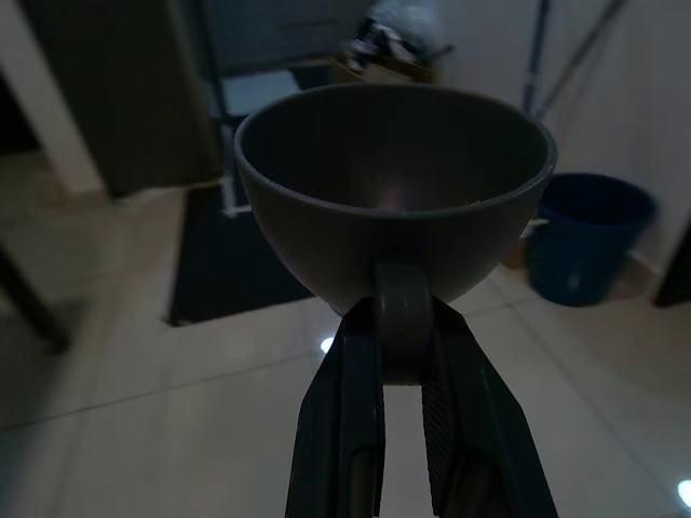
**Which is closer: pixel [330, 277], pixel [590, 417]?**
pixel [330, 277]

**What's the z-distance of the bowl near [402, 325] from the camera (cm)? Number only.**
8.2

**Checking: how far is pixel [117, 403] from my camera right now (cm)? Number only.**
95.0

**what is distance of pixel [294, 196] to the camera
Report lengths in cm. Number only.**
9.6

**Could you estimate how far pixel [338, 119] is from the camera (cm)? Number only.**
17.1

**In terms of distance to the camera, which is greater: pixel [378, 394] or pixel [235, 439]?**
pixel [235, 439]

